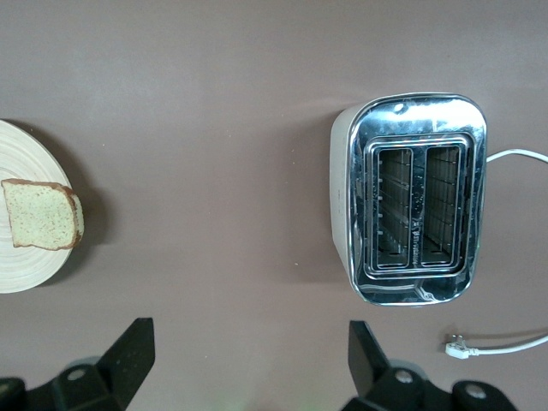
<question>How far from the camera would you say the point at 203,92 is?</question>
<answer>approximately 519 millimeters</answer>
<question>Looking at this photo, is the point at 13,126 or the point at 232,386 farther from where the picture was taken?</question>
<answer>the point at 232,386</answer>
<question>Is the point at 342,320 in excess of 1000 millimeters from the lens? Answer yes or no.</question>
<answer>no</answer>
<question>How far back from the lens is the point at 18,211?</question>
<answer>approximately 537 millimeters</answer>
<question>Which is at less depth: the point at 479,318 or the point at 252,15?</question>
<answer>the point at 252,15</answer>
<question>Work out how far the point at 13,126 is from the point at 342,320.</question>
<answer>approximately 631 millimeters</answer>
